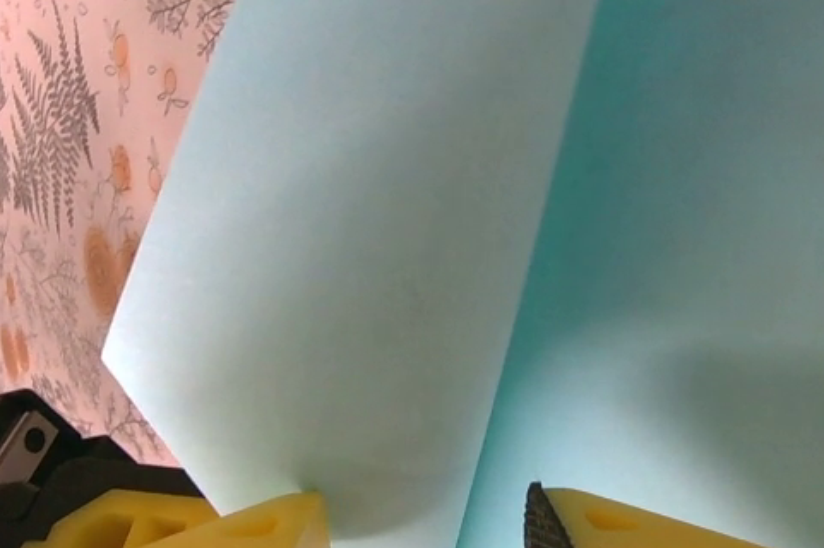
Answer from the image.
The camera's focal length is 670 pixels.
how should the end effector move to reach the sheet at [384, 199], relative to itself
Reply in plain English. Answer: The fingertips need to go 0.2 inches left, 1.6 inches up and 0.6 inches forward.
